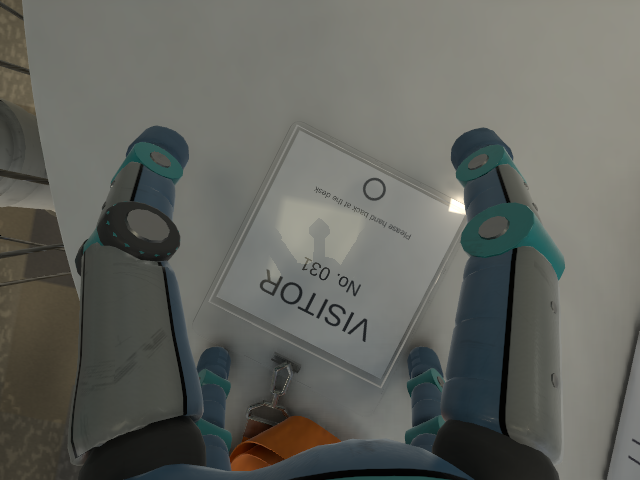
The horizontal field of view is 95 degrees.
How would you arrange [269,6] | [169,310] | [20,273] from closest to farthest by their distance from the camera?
1. [169,310]
2. [269,6]
3. [20,273]

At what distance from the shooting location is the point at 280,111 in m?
0.154

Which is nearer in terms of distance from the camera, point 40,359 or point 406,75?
point 406,75

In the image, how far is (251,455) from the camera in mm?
138

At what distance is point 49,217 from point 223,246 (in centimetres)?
129.1

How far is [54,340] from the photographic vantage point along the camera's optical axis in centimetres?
106.1

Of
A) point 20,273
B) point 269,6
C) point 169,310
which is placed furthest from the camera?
point 20,273

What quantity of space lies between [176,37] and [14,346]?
4.809 ft

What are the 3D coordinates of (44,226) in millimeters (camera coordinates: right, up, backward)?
(-996, 49, -1051)

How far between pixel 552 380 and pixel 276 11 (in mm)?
187

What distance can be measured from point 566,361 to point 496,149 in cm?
14.7

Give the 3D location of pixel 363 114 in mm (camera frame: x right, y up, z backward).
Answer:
(23, 66, -154)

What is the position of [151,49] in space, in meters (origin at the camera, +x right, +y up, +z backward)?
(-0.088, 0.100, -0.153)

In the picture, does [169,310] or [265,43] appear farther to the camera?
[265,43]

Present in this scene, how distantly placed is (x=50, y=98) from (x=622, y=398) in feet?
1.132

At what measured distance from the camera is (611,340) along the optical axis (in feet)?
0.514

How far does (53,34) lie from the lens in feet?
0.500

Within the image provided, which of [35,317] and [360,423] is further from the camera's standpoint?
[35,317]

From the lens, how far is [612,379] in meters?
0.157

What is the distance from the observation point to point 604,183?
15.5 centimetres

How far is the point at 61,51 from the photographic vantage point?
0.500 ft

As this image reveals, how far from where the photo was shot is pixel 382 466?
0.094 feet

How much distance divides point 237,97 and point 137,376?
14.7 centimetres
